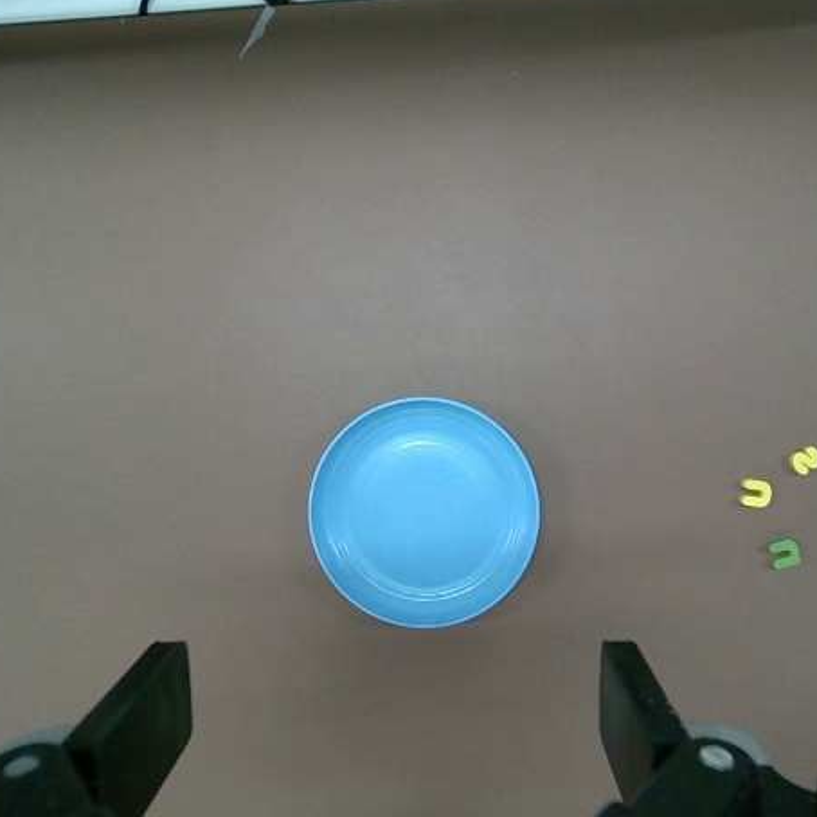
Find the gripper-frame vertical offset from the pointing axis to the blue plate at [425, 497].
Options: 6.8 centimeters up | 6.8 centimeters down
6.8 centimeters down
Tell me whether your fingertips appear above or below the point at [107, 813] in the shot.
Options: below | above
above
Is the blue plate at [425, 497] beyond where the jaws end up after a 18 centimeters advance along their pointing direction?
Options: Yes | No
Yes
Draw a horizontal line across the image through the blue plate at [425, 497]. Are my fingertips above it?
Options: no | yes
no
